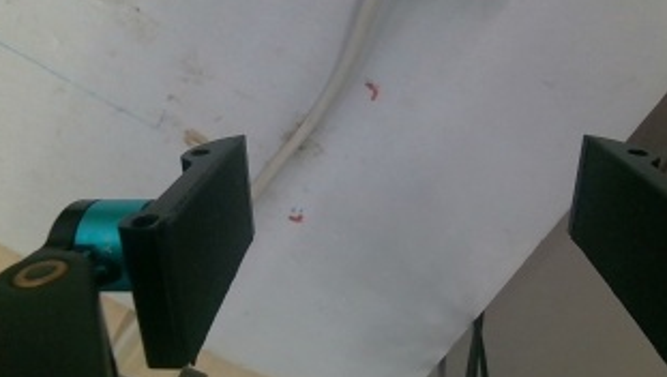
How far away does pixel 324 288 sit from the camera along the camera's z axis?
12.78 inches

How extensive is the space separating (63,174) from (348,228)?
0.610ft

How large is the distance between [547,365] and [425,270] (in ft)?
3.448

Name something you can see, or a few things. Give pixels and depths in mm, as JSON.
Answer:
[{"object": "white mat", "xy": [78, 13], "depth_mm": 271}]

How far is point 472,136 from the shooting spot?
27.3 centimetres

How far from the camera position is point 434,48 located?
0.256m

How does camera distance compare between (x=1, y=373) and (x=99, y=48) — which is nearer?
(x=1, y=373)

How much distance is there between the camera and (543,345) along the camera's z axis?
113.6 centimetres

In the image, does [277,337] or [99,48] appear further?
[277,337]

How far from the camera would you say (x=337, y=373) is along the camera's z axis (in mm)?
353

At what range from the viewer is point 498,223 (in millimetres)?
293

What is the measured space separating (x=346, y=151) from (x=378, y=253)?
0.243 ft

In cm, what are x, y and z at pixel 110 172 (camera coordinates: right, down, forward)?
(-14.1, -1.1, 30.7)

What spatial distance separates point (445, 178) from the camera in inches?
11.22

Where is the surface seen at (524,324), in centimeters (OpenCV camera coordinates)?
(46.5, 33.1, 111.4)

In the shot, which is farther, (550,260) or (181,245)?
(550,260)

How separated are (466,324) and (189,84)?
9.51 inches

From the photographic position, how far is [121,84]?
0.931 ft
